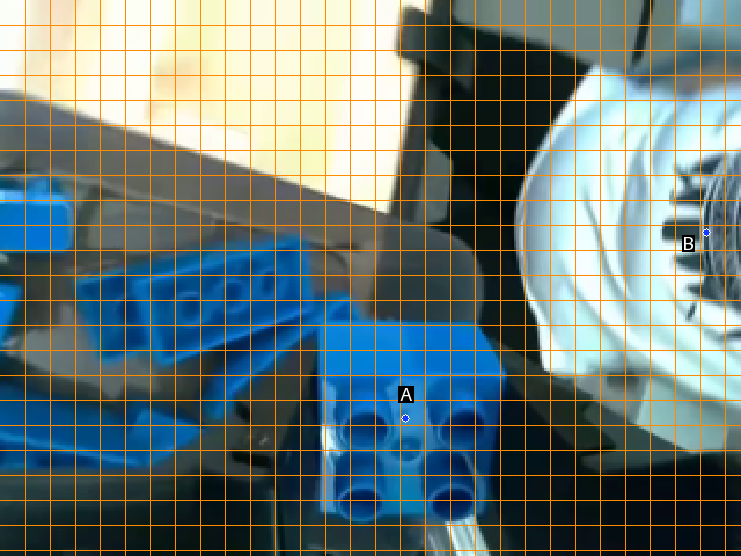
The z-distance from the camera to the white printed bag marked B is 50.0 cm.
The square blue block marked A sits 8.6 cm from the camera.
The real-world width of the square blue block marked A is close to 3.0 cm.
